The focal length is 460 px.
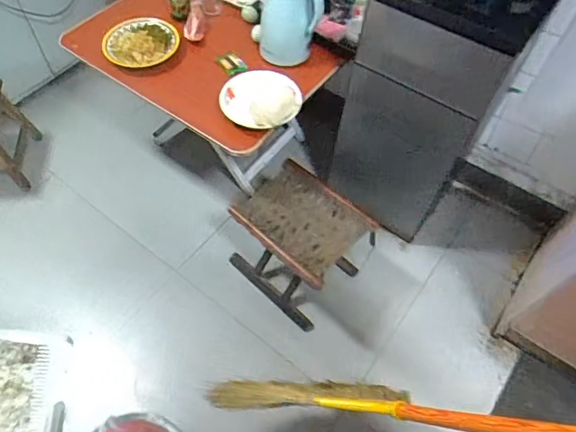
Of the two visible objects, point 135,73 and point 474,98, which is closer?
point 135,73

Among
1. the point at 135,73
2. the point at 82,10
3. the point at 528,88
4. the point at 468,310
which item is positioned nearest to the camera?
the point at 135,73

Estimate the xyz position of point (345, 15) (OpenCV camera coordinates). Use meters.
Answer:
(0.152, -0.544, 1.246)

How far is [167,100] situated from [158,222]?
465mm

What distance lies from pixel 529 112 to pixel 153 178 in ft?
3.631

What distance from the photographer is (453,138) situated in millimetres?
1452

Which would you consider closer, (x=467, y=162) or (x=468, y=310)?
(x=468, y=310)

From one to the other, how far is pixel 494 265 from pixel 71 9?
171.8cm

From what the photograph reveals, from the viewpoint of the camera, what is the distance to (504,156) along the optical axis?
1.410m

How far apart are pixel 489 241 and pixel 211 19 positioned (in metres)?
1.047

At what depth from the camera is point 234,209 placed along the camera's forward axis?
117.9 cm

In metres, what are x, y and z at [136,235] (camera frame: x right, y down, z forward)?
(-0.475, 0.059, 1.404)

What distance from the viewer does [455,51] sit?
118.6 centimetres

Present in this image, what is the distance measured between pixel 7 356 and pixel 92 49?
0.762m

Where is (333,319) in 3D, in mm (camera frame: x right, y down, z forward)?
(121, 286, 1310)

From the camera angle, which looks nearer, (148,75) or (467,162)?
(148,75)

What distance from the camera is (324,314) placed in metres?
1.312

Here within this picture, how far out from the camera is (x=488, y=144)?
4.645ft

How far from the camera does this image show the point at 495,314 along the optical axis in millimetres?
1352

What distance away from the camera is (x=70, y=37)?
3.772 ft

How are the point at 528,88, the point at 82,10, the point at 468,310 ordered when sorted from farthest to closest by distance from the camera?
the point at 82,10
the point at 468,310
the point at 528,88

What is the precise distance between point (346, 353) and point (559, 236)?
0.687 m

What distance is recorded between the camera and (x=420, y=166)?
1.553m
